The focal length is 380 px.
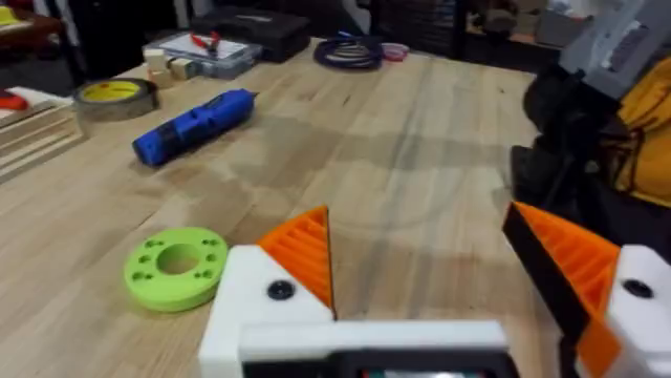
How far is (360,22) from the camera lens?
180.1cm

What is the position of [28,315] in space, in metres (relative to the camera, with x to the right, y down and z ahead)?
(-0.245, 0.099, 0.307)

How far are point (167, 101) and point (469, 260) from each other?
0.53 meters

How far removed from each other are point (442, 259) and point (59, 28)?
150.1 centimetres

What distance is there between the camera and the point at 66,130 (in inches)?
19.96

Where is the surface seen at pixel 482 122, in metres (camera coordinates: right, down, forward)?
(0.255, -0.119, 0.647)

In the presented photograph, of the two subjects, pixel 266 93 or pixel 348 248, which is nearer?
pixel 348 248

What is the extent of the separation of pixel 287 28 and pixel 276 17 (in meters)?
0.08

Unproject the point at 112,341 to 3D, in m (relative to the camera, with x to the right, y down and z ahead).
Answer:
(-0.169, 0.115, 0.294)

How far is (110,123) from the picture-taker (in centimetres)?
56.5

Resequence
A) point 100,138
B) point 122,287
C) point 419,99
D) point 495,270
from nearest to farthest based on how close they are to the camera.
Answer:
1. point 122,287
2. point 495,270
3. point 100,138
4. point 419,99

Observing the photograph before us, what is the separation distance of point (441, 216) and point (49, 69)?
10.518ft

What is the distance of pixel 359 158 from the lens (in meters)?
0.53

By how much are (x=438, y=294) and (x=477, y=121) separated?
392 millimetres

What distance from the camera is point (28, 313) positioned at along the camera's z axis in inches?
12.17

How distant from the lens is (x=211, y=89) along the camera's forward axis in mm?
679

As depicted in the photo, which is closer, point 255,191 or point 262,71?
point 255,191

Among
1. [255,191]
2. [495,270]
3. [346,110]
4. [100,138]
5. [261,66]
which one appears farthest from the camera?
[261,66]

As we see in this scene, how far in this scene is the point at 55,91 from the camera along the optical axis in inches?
94.51

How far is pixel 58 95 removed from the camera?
7.726 ft

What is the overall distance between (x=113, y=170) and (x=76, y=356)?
253mm

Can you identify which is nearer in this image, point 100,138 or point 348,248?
point 348,248

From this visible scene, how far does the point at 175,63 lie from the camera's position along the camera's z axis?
692mm
